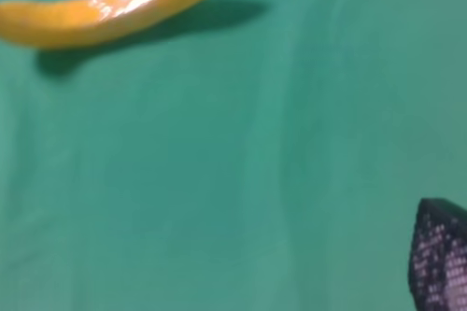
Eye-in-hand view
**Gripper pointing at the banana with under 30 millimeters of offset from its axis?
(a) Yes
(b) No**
b

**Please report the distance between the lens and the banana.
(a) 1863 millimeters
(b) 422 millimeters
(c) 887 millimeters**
b

